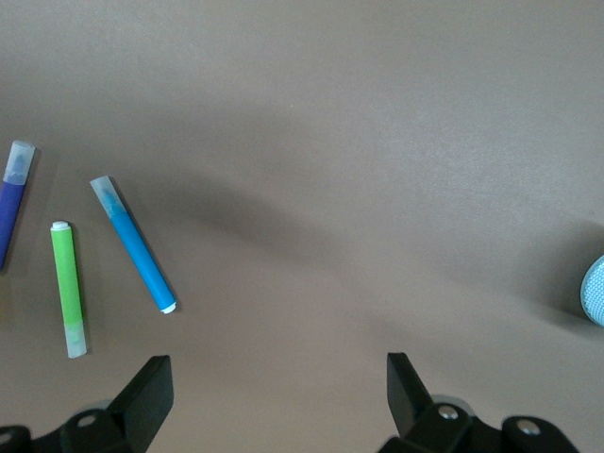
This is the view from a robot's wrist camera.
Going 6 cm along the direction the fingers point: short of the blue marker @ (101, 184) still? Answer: Yes.
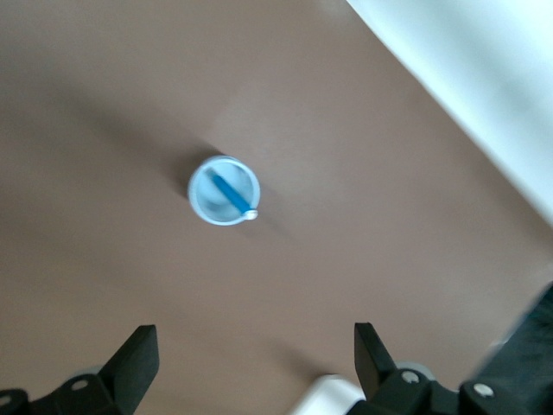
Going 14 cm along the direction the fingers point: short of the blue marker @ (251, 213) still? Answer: Yes.
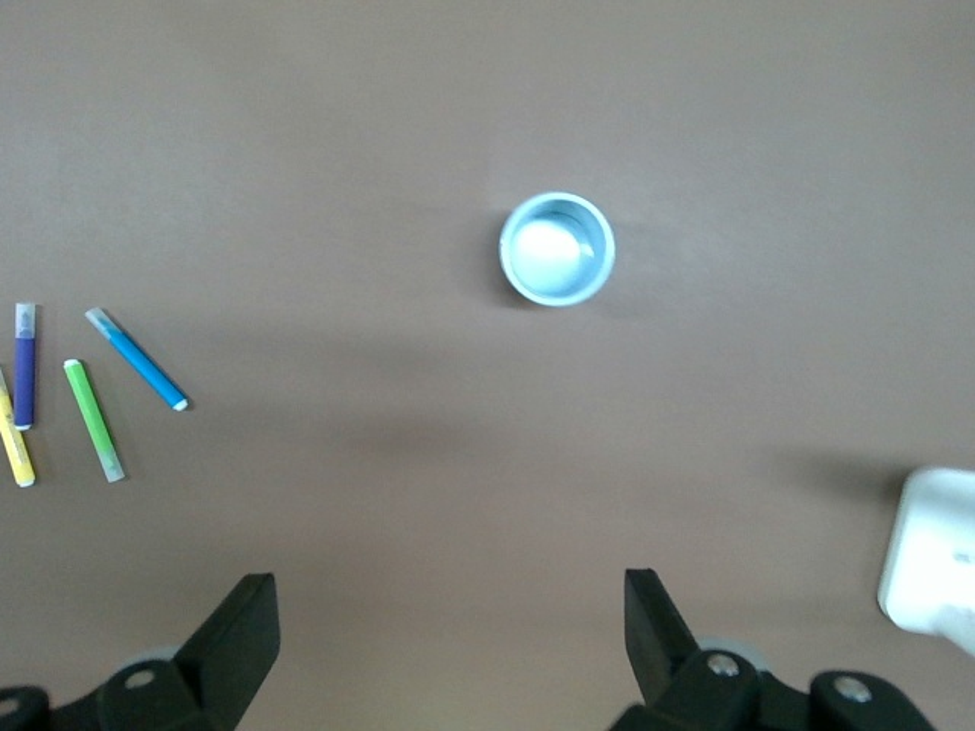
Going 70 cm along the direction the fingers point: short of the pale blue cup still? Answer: No.
